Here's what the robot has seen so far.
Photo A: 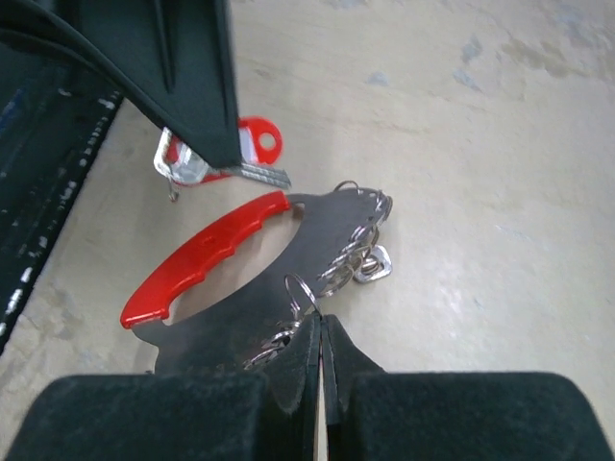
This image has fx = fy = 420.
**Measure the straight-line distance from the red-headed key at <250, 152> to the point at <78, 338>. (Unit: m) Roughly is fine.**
0.13 meters.

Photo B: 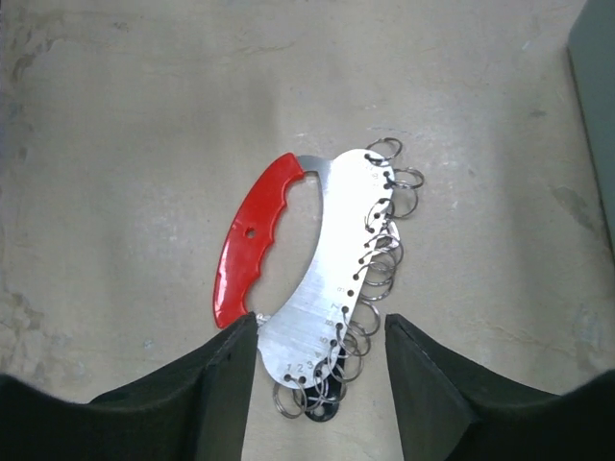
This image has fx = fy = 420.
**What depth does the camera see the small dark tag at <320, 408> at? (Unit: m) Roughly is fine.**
0.23 meters.

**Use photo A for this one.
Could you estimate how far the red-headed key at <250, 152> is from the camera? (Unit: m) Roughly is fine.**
0.17 meters.

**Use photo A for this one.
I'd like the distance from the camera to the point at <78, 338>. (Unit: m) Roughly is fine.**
0.21 meters.

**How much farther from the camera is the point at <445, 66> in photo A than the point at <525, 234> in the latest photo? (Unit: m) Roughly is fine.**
0.08 meters.

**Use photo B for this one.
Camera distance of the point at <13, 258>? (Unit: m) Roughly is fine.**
0.28 meters.

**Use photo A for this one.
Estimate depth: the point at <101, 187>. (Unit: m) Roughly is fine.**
0.26 meters.

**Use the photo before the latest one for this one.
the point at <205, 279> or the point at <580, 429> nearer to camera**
The point at <580, 429>.

